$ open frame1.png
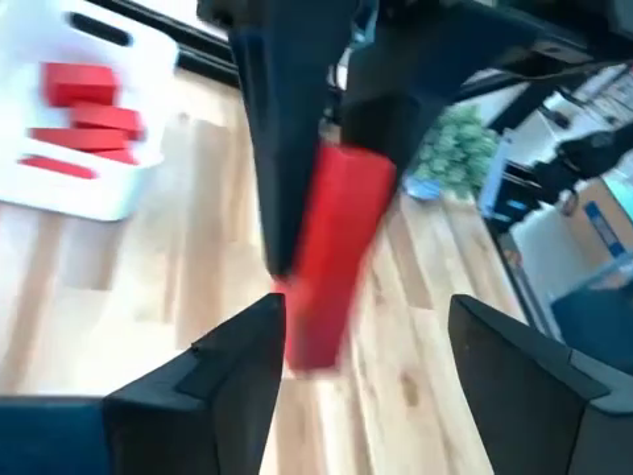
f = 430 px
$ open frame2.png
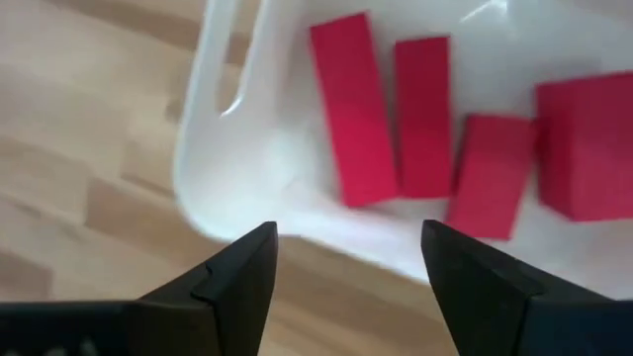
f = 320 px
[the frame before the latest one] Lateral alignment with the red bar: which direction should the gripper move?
left
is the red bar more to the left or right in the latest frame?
right
